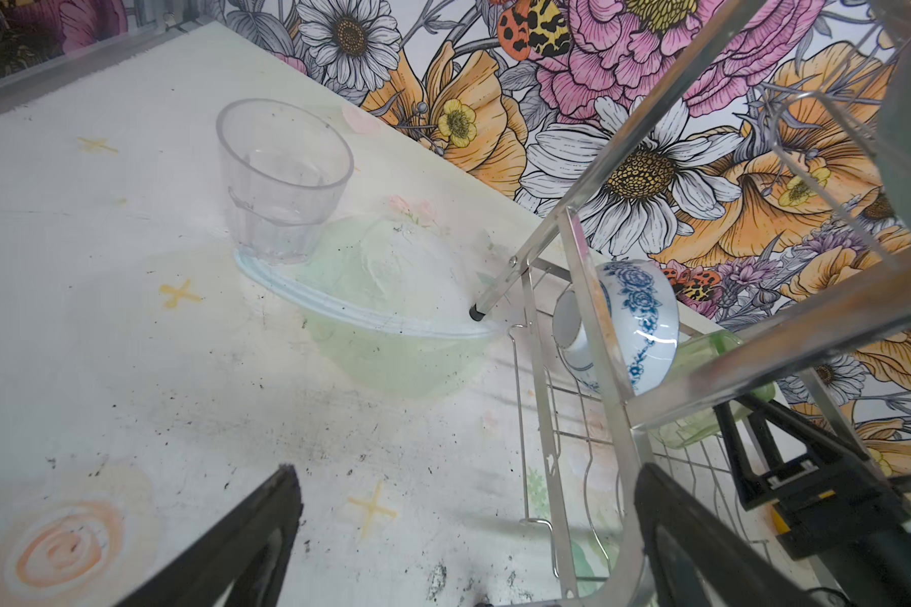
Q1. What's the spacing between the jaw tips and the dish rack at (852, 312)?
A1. roughly 12.4 cm

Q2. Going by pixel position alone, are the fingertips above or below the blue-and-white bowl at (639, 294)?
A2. The fingertips appear below the blue-and-white bowl at (639, 294) in the picture.

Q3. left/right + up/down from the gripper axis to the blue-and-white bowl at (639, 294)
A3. Move the gripper 12.9 cm right and 2.7 cm down.

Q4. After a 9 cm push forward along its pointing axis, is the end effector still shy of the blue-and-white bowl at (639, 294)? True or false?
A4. True

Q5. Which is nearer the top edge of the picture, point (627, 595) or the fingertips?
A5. The fingertips are nearer the top of the picture than point (627, 595).

